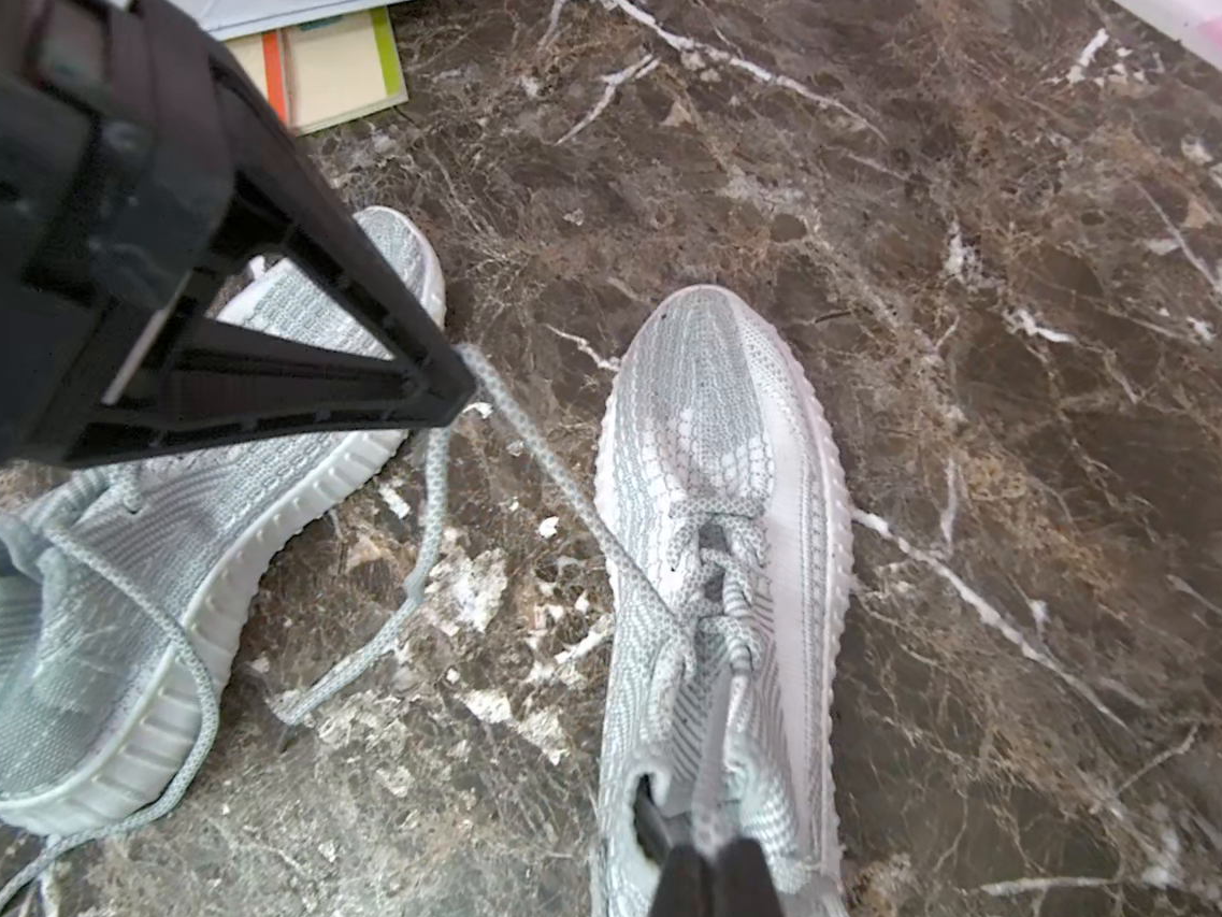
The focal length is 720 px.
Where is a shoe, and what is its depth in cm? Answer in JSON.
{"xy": [719, 475], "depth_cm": 28.0}
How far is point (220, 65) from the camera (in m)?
0.123
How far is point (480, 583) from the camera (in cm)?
29.5
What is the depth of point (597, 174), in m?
0.359
